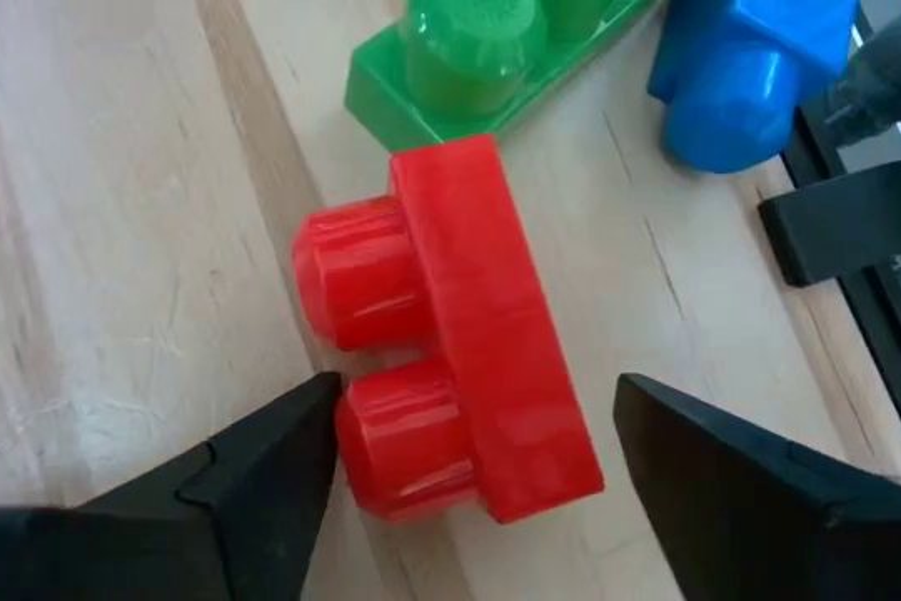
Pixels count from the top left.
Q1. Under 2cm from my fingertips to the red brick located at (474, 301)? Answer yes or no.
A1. No.

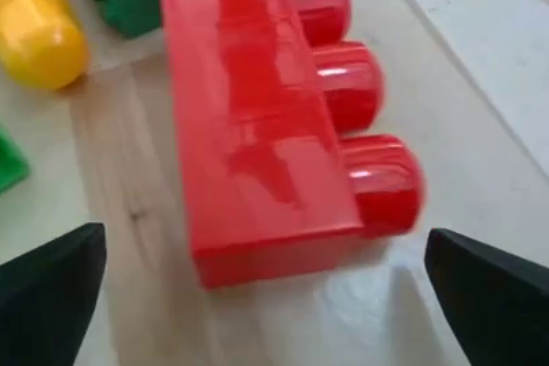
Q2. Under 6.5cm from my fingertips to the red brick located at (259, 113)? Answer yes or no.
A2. Yes.

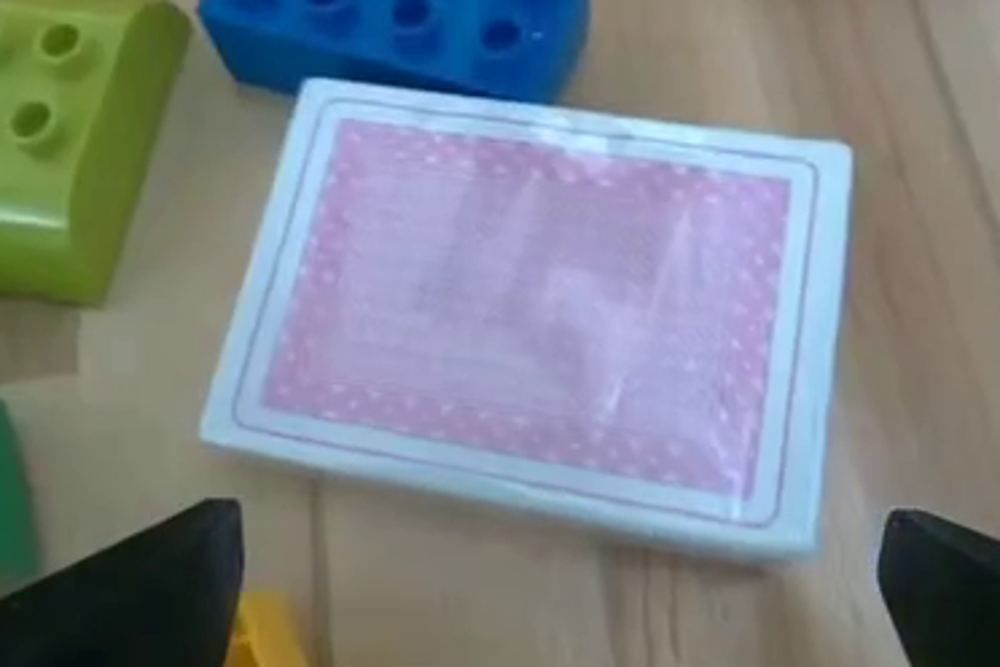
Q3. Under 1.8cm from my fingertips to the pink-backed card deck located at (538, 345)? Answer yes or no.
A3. No.

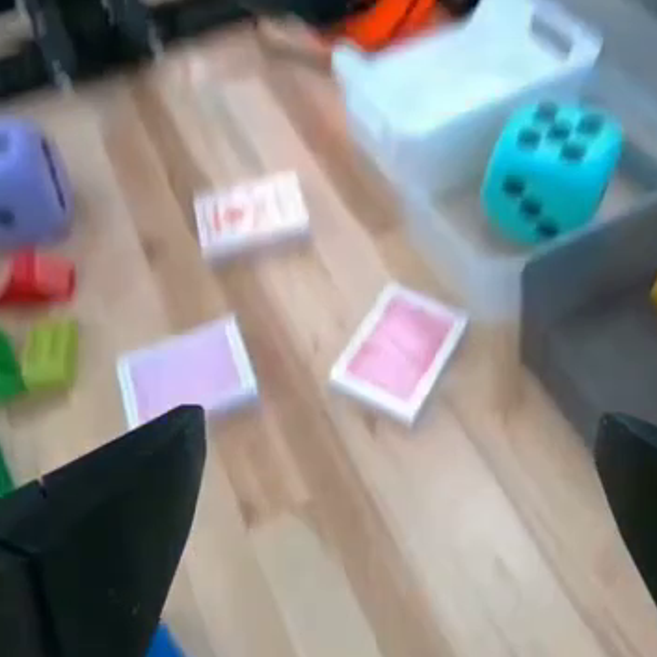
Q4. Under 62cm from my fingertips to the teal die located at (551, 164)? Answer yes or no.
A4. Yes.

